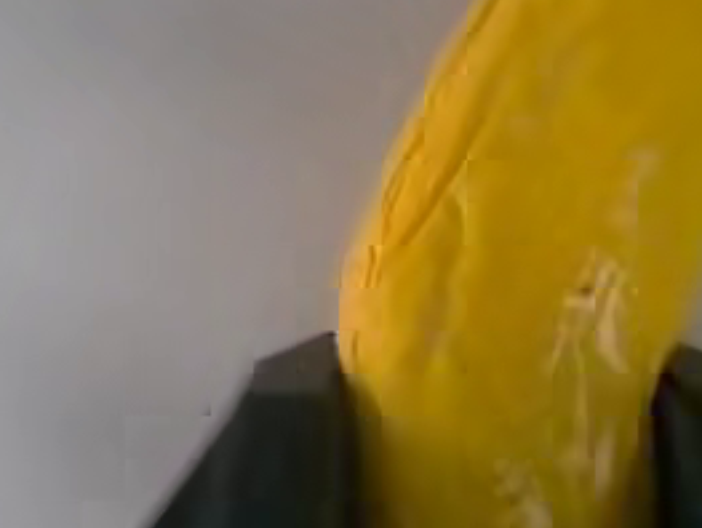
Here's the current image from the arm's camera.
Measured from the camera, pixel x=415, y=332 is 7.6 cm away.
Measured from the camera, the banana at x=596, y=345 is 7.4 cm away.
Measured from the camera, pixel x=188, y=310 is 11.2 cm away.
Measured from the camera, pixel x=529, y=484 is 7.2 cm away.
Measured from the camera, pixel x=516, y=100 is 7.8 cm away.
Measured from the camera, pixel x=609, y=361 is 7.4 cm away.
